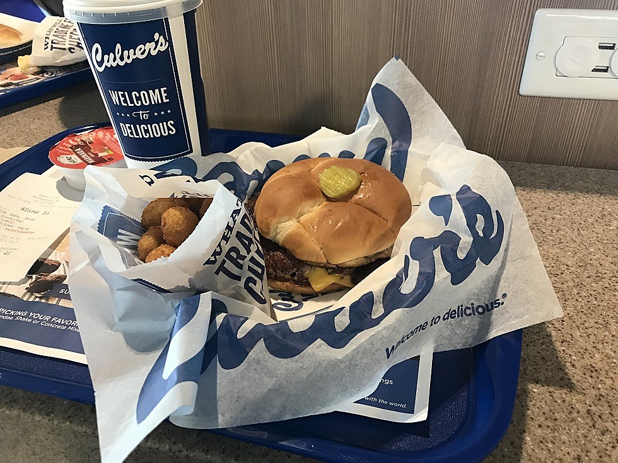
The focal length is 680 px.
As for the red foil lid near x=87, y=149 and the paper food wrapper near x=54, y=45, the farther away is the paper food wrapper.
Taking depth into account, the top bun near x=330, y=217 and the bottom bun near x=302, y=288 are 6 cm apart.
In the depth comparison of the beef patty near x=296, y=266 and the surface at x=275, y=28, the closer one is the beef patty near x=296, y=266.
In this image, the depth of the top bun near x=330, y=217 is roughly 51 cm.
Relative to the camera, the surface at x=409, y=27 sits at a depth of 57 cm.
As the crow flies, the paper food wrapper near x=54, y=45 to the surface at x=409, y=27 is 41 cm.
